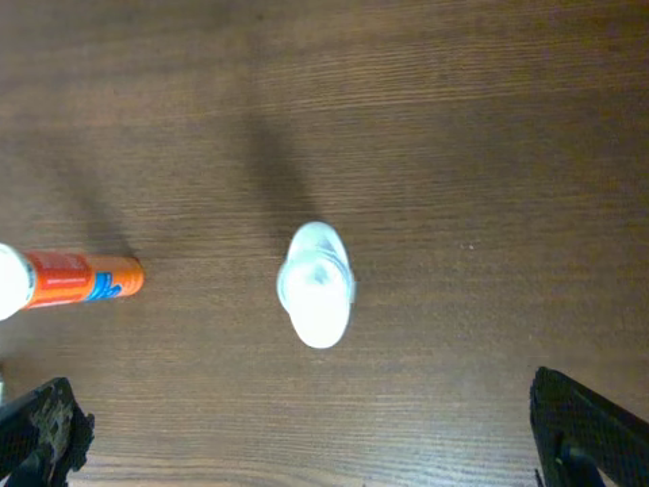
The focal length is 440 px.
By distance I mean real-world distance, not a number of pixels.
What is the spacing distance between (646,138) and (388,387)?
0.805ft

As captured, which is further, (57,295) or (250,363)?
(250,363)

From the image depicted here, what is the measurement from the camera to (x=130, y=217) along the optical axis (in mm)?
313

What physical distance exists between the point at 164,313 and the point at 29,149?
16.6 cm

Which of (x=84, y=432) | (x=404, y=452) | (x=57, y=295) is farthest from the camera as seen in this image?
(x=404, y=452)

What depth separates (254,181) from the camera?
1.033ft

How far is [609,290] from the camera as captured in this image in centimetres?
31.2

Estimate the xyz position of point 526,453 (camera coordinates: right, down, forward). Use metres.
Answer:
(0.134, 0.141, 0.306)

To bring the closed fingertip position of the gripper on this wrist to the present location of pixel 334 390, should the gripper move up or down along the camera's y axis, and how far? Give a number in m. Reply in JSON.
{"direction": "down", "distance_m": 0.068}

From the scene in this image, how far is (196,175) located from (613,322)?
1.001ft

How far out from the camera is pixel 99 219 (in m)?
0.31

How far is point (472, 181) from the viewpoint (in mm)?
315

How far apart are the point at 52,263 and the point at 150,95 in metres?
0.17

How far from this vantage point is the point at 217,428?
0.31 m

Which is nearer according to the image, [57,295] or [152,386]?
[57,295]

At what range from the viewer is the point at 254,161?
316mm

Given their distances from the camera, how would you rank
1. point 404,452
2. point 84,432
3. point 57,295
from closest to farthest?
1. point 84,432
2. point 57,295
3. point 404,452

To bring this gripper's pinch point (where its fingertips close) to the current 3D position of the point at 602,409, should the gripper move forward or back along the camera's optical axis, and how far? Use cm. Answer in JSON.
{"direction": "back", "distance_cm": 1.7}

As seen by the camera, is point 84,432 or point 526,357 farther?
point 526,357

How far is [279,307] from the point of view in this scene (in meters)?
0.31

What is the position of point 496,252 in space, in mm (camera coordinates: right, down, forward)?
(117, 6, 313)

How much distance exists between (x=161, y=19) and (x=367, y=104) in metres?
0.17

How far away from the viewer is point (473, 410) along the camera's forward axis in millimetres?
307

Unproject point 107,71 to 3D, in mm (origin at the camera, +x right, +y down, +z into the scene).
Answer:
(-166, -132, 319)

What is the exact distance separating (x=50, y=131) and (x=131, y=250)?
11.4cm

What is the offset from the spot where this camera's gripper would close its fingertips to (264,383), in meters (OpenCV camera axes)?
(-0.034, 0.064, 0.213)

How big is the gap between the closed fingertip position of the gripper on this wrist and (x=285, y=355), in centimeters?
21.9
